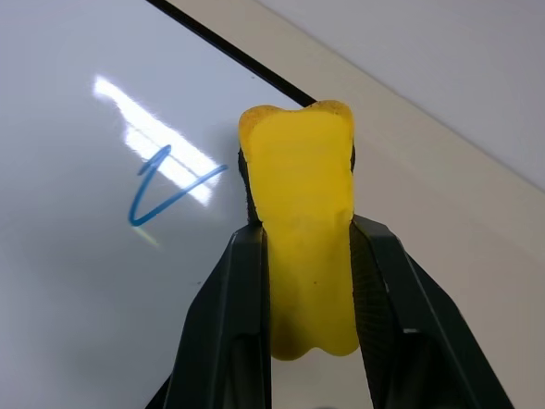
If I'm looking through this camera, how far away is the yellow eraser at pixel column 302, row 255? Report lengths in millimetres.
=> It's roughly 95 mm from the lens.
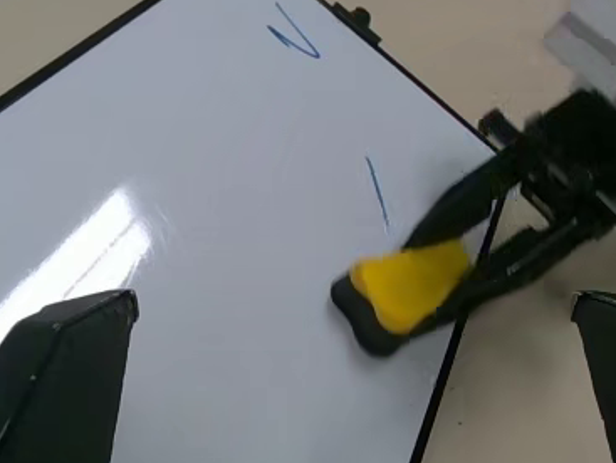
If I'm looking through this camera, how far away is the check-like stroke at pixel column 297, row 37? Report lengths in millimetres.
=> It's roughly 339 mm from the lens.
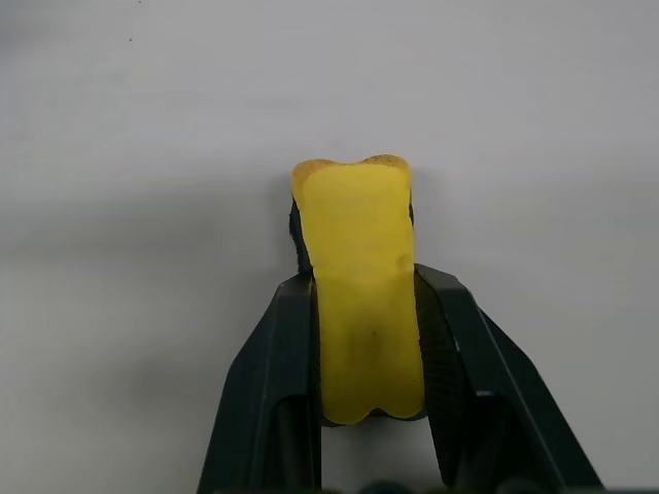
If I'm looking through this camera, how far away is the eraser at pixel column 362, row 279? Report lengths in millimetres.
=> It's roughly 89 mm from the lens.
